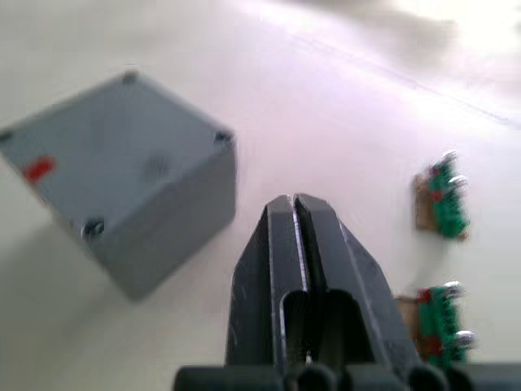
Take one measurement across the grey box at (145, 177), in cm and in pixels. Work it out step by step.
Physical size: about 9.2 cm
Opposite edges: (76, 98), (203, 243)
Size in pixels = sqrt((203 - 76)^2 + (243 - 98)^2) = 193 px
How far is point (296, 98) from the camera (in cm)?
25.3
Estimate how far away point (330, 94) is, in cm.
25.6
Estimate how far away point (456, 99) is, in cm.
25.5
